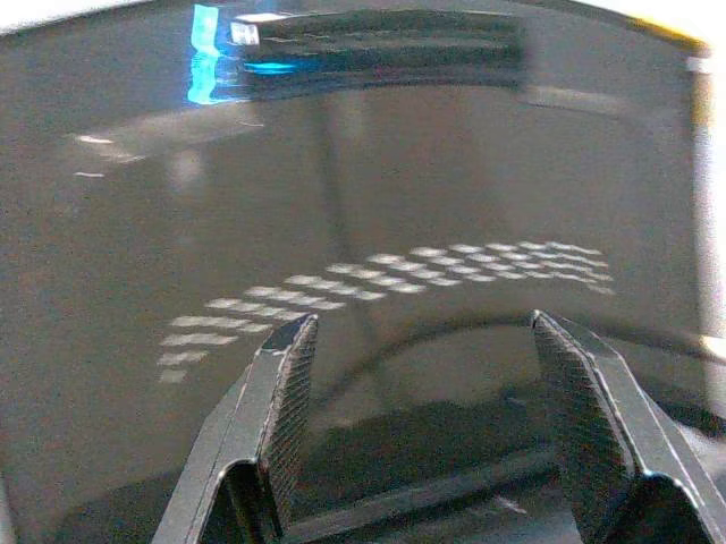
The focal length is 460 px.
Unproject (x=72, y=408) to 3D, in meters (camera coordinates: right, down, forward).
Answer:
(-0.128, 0.060, 0.199)

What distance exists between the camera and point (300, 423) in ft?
0.297

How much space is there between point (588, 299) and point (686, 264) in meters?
0.072

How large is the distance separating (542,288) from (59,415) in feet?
0.814

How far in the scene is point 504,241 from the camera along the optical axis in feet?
0.834

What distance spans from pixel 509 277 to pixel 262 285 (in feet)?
0.441

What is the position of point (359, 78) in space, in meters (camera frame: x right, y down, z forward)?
(-0.004, -0.093, 0.224)

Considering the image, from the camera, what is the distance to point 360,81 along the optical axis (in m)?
0.224

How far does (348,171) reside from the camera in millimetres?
225

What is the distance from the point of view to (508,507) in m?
0.265

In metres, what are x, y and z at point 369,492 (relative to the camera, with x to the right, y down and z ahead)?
(0.001, 0.122, 0.253)

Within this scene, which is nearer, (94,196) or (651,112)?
(94,196)

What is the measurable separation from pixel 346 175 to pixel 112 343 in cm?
13.0

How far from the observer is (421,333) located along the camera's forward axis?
24.5 centimetres

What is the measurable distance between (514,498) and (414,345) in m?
0.113

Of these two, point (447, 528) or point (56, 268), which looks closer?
point (56, 268)

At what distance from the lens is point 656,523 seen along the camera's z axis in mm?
66

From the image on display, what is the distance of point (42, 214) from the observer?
19.0 cm

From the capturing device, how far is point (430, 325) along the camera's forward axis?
24.6cm

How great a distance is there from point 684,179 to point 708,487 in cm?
28.0
